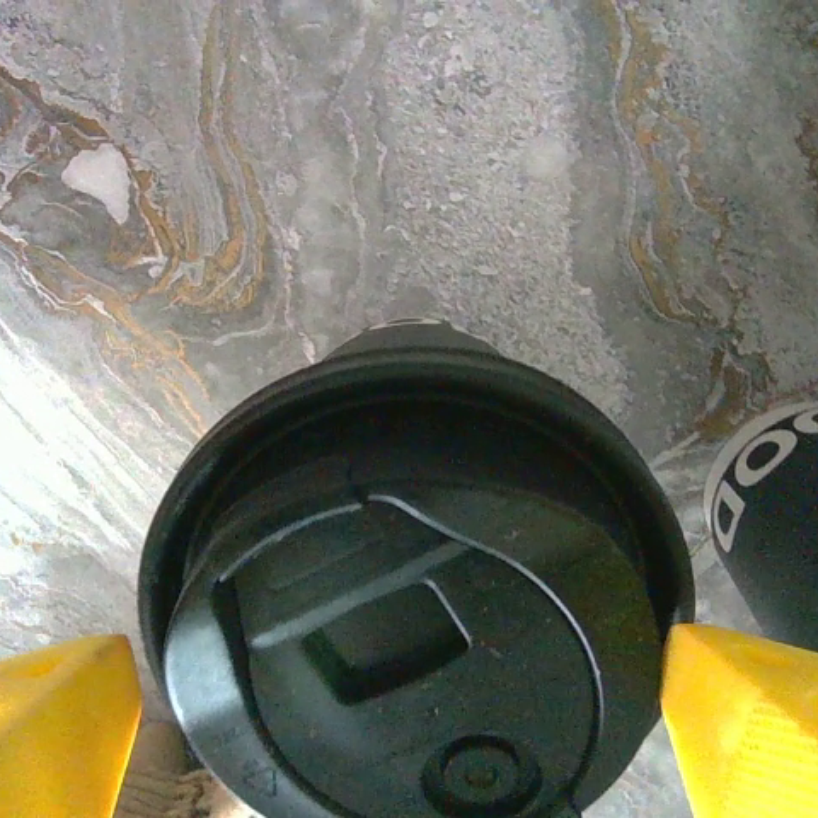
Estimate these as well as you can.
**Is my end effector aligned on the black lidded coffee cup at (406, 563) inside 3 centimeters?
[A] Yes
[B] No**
[A] Yes

